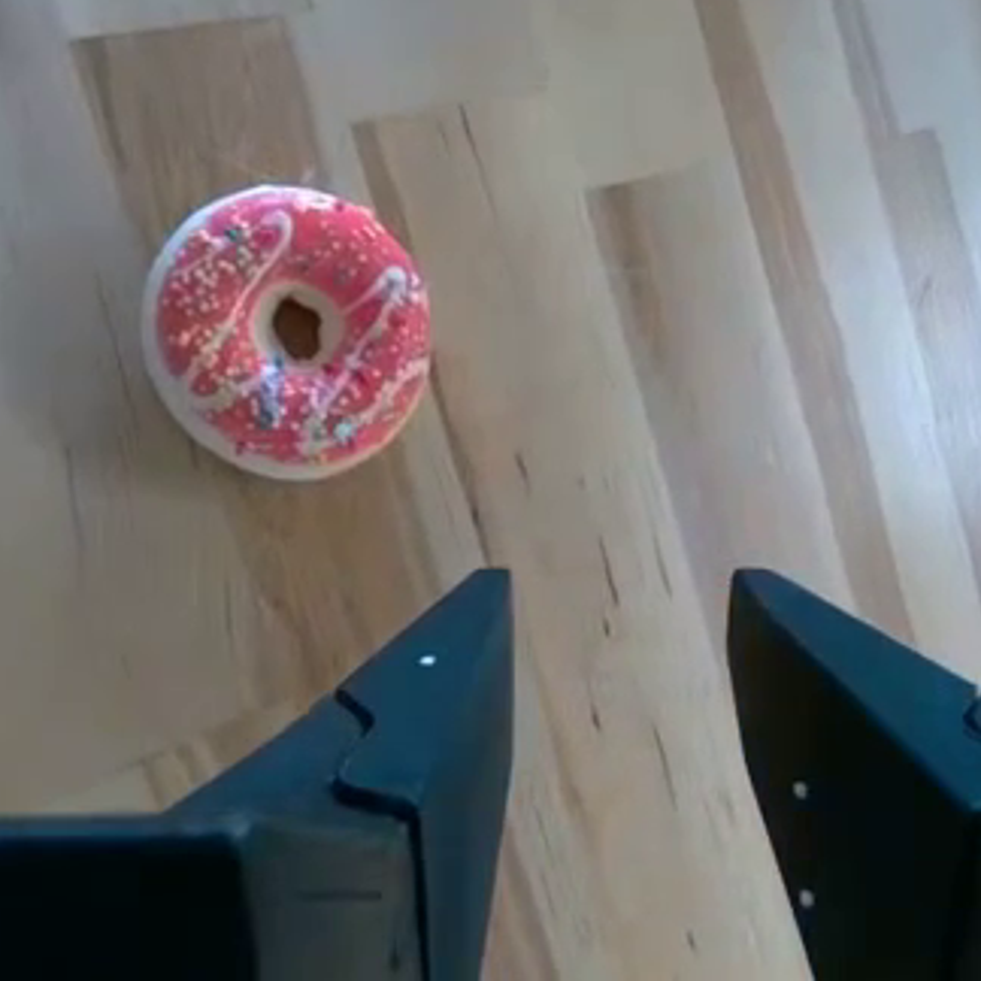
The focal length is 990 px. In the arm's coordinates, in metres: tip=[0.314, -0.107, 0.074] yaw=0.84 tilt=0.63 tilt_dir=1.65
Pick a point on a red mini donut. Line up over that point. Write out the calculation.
Red mini donut: at (289, 331)
Spot straight below the gripper: (384, 574)
Gap right in the picture ≈ -0.023 m
Gap up in the picture ≈ 0.041 m
Picture right, in the arm's axes = (cos(yaw), sin(yaw)) = (cos(0.84), sin(0.84)) = (0.667, 0.745)
Picture up, in the arm's axes = (-sin(yaw), cos(yaw)) = (-0.745, 0.667)
Move = gap right * picture right + gap up * picture up = -0.023 * (0.667, 0.745) + 0.041 * (-0.745, 0.667) = (-0.046, 0.010) m
New position = tip + move = (0.314, -0.107) + (-0.046, 0.010) = (0.268, -0.097) m
Distance to move = sqrt((-0.046)^2 + 0.010^2) = 0.047 m
Lined up before moving (within 0.02 m)? 0.047 >= 0.02, so no
